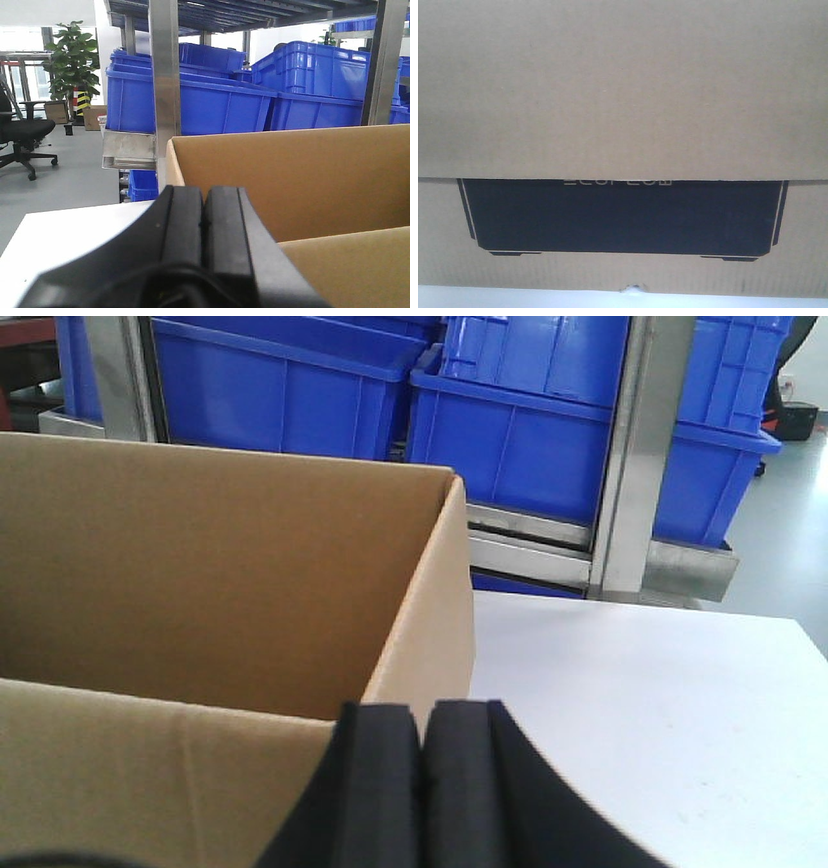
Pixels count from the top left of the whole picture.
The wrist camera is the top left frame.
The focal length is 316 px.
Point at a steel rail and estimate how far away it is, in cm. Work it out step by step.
Location: (129, 150)
Opposite edges: (128, 169), (129, 132)
Apparent span = √((129 - 128)² + (169 - 132)²) = 37 px
True span ≈ 9.9 cm
Depth = focal length · true span / apparent span = 316 · 9.9 / 37 = 84.6 cm
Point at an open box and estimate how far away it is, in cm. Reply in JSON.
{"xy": [307, 180], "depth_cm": 51.6}
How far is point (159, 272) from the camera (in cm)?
6.5
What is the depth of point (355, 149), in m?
0.521
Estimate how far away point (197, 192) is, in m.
0.104
